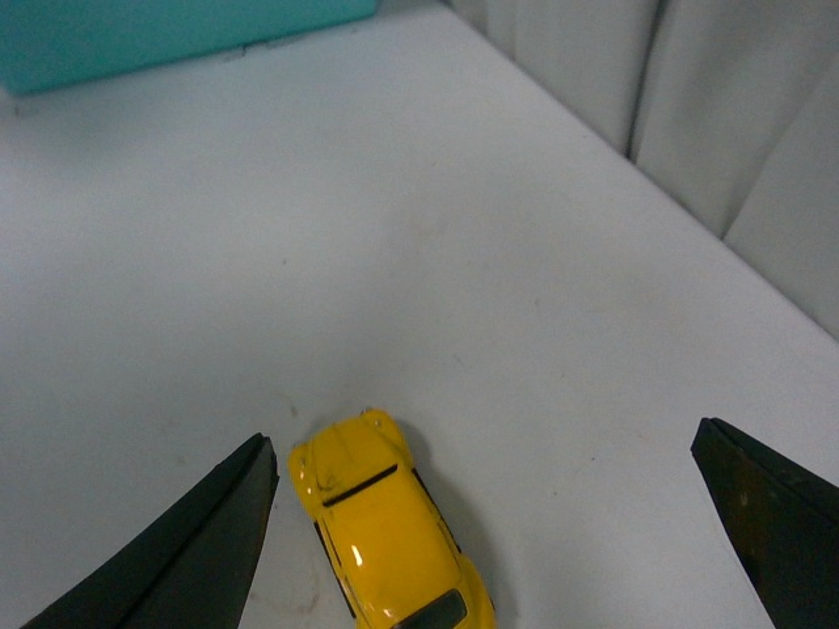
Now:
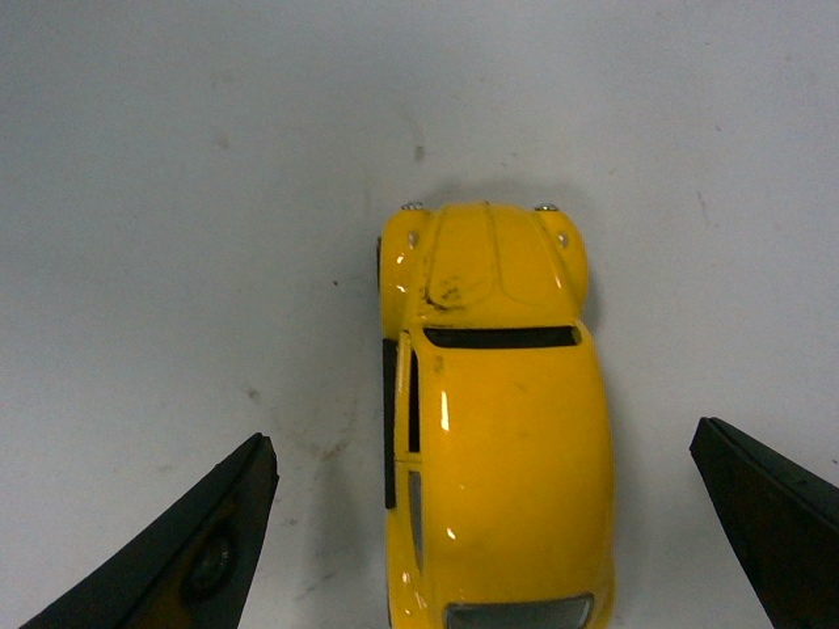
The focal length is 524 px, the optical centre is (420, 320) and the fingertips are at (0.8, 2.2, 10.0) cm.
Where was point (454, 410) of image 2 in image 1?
[349, 534]
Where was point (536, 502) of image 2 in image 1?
[401, 553]
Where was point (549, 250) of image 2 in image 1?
[373, 432]
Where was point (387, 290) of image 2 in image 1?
[302, 495]
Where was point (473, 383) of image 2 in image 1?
[353, 517]
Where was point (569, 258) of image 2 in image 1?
[385, 431]
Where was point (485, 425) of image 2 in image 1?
[365, 533]
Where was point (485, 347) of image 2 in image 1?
[353, 498]
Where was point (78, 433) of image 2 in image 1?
out of view
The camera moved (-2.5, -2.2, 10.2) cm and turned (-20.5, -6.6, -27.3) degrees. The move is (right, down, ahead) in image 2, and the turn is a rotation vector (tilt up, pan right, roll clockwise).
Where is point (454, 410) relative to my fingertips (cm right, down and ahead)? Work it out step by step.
Same point in image 1: (349, 534)
Lens distortion: small
Corrected for the turn = (349, 534) rotated by (20.5, 6.6, 27.3) degrees = (370, 303)
Shift in y = 303 - 410 = -107 px
Pixels from centre = 303 - 320 = -17 px
Depth = (focal length * move down - pixels from centre * move ahead) / shift = (524 * (-2.2) - (-17) * 10.2) / (-107) = (-1152.8 - (-173.4)) / (-107) = -979.4 / (-107) = 9.2 cm
Right of the camera = (x - centre x) * depth / focal length = (454 - 420) * 9.2 / 524 = 0.6 cm
Down from the camera = (y - centre y) * depth / focal length = (410 - 320) * 9.2 / 524 = 1.6 cm
From the fingertips = (right, down, depth) - fingertips = (0.6, 1.6, 9.2) - (0.8, 2.2, 10.0) = (-0.2, -0.6, -0.8) cm
If I closed now, would that point be between the fingertips? maybe
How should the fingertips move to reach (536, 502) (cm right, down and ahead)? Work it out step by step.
Same point in image 1: (401, 553)
Lens distortion: small
Corrected for the turn = (401, 553) rotated by (20.5, 6.6, 27.3) degrees = (405, 340)
Shift in y = 340 - 502 = -162 px
Pixels from centre = 340 - 320 = 20 px
Depth = (focal length * move down - pixels from centre * move ahead) / shift = (524 * (-2.2) - 20 * 10.2) / (-162) = (-1152.8 - 204) / (-162) = -1356.8 / (-162) = 8.4 cm
Right of the camera = (x - centre x) * depth / focal length = (536 - 420) * 8.4 / 524 = 1.9 cm
Down from the camera = (y - centre y) * depth / focal length = (502 - 320) * 8.4 / 524 = 2.9 cm
From the fingertips = (right, down, depth) - fingertips = (1.9, 2.9, 8.4) - (0.8, 2.2, 10.0) = (1.1, 0.7, -1.6) cm
If I closed now, would that point be between the fingertips? yes
